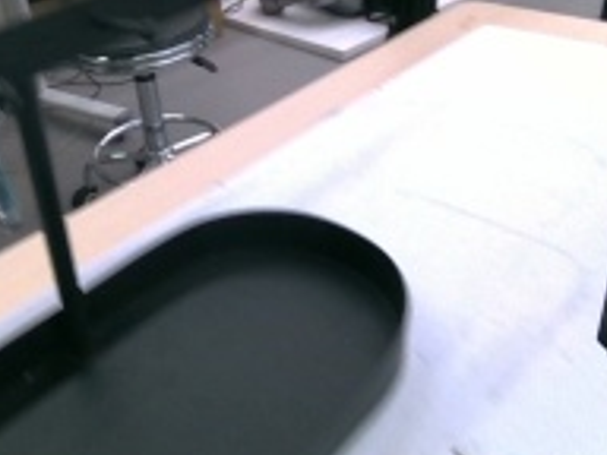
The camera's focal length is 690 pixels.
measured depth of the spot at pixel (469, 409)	34.5 cm.
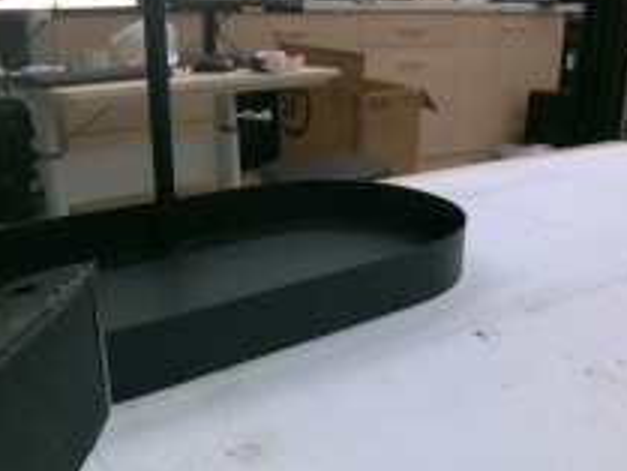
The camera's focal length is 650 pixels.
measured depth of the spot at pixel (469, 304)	32.7 cm.
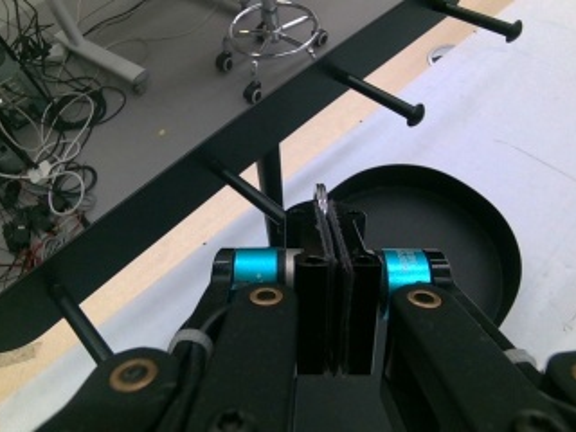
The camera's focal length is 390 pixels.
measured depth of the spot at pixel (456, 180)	31.7 cm.
